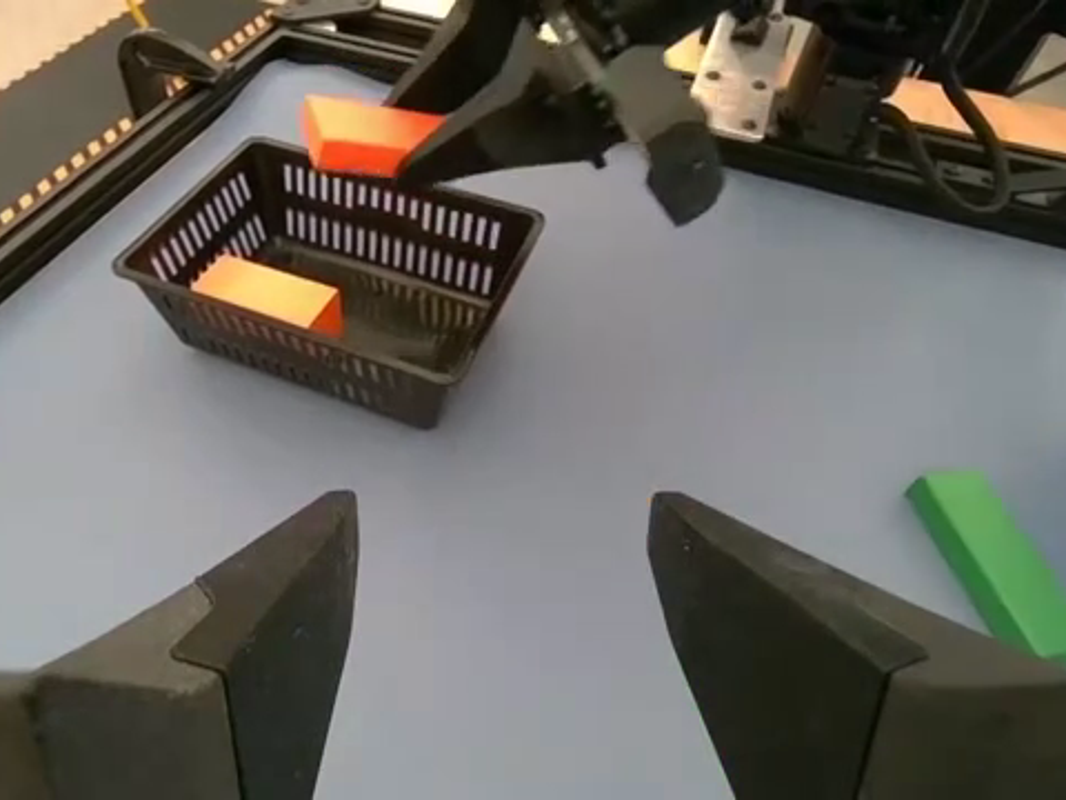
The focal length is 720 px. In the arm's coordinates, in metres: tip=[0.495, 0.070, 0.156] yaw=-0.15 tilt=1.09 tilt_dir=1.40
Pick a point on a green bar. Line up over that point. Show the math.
Green bar: pixel (996, 567)
Where the gripper would land: below the image
Gap right in the image ≈ 0.203 m
Gap up in the image ≈ 0.076 m
Image right, in the arm's axes = (cos(yaw), sin(yaw)) = (cos(-0.15), sin(-0.15)) = (0.989, -0.149)
Image up, in the arm's axes = (-sin(yaw), cos(yaw)) = (0.149, 0.989)
Move = gap right × image right + gap up × image up = 0.203 × (0.989, -0.149) + 0.076 × (0.149, 0.989) = (0.212, 0.045) m
New position = tip + move = (0.495, 0.070) + (0.212, 0.045) = (0.707, 0.115) m
Distance to move = √(0.212² + 0.045²) = 0.217 m
Already lined up (within 0.02 m)? 0.217 ≥ 0.02, so no
